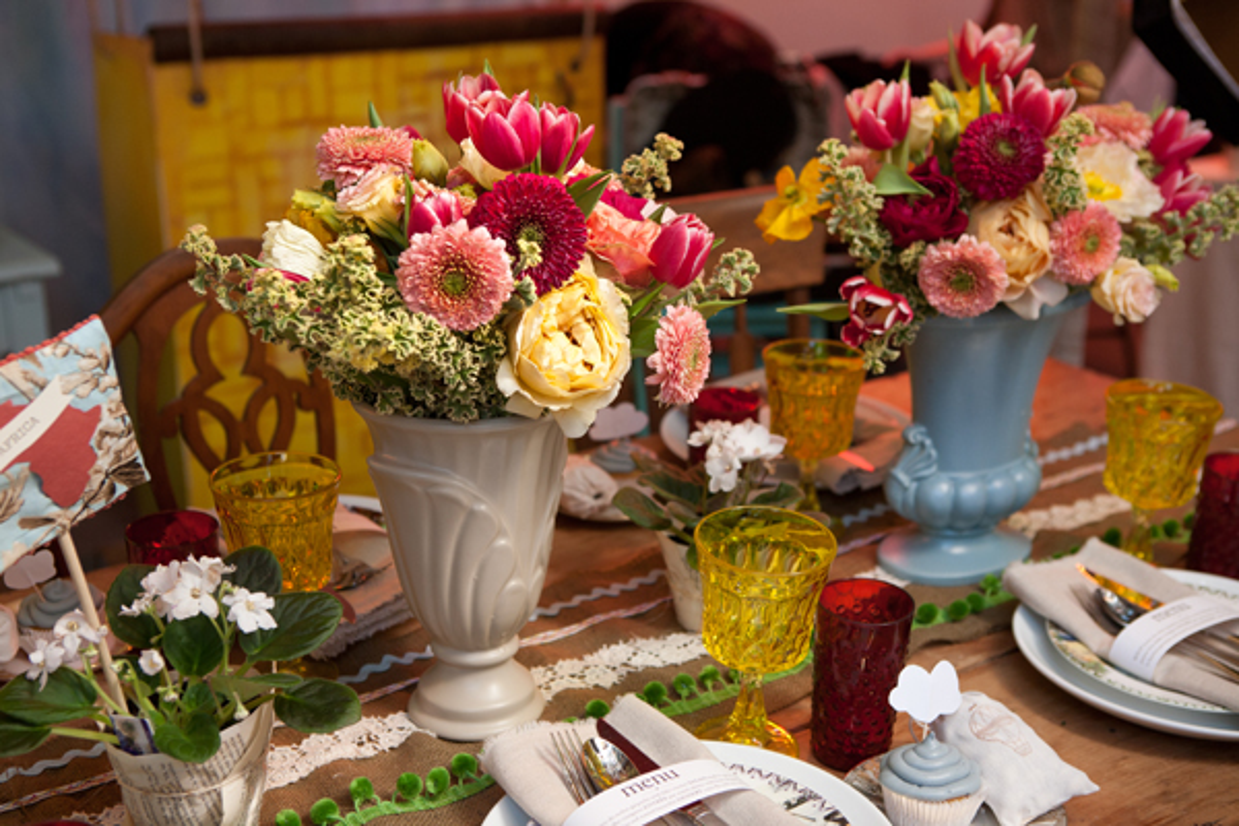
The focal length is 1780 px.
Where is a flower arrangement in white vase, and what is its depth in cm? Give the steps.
Position in the image: (703, 498)
Edge pixels: (663, 556), (756, 424)
Span in the image = √((756 − 663)² + (556 − 424)²) = 161 px
Real span ≈ 11.9 cm
Depth = focal length × real span ÷ span in the image = 1780 × 11.9 ÷ 161 = 131.6 cm
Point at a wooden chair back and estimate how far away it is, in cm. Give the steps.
Position in the image: (195, 397)
Edge pixels: (133, 279), (263, 451)
Span in the image = √((263 − 133)² + (451 − 279)²) = 216 px
Real span ≈ 20.0 cm
Depth = focal length × real span ÷ span in the image = 1780 × 20.0 ÷ 216 = 164.8 cm
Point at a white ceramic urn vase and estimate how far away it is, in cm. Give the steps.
Position in the image: (471, 554)
Edge pixels: (463, 426), (475, 740)
Span in the image = √((475 − 463)² + (740 − 426)²) = 314 px
Real span ≈ 20.6 cm
Depth = focal length × real span ÷ span in the image = 1780 × 20.6 ÷ 314 = 116.8 cm
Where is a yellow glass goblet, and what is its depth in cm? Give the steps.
Position in the image: (758, 608)
Edge pixels: (748, 744), (769, 509)
Span in the image = √((769 − 748)² + (744 − 509)²) = 236 px
Real span ≈ 15.2 cm
Depth = focal length × real span ÷ span in the image = 1780 × 15.2 ÷ 236 = 114.6 cm
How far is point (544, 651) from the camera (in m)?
1.303
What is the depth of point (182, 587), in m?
1.017
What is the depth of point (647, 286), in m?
1.135
